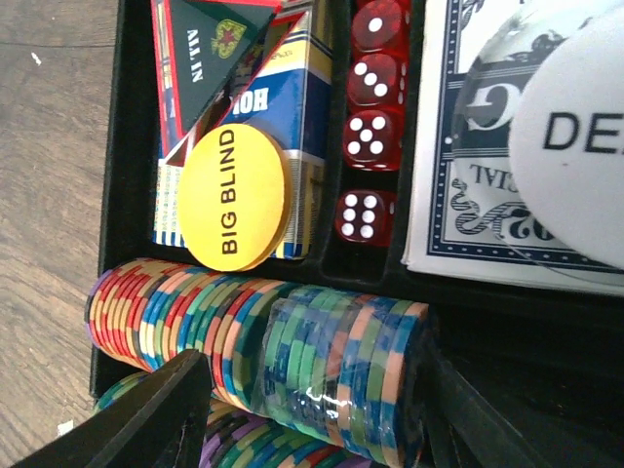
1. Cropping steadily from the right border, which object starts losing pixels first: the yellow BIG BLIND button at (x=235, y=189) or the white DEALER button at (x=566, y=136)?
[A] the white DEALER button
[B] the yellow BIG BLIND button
[A] the white DEALER button
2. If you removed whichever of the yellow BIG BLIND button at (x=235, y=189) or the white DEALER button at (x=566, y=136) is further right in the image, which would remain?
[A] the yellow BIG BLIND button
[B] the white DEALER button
[A] the yellow BIG BLIND button
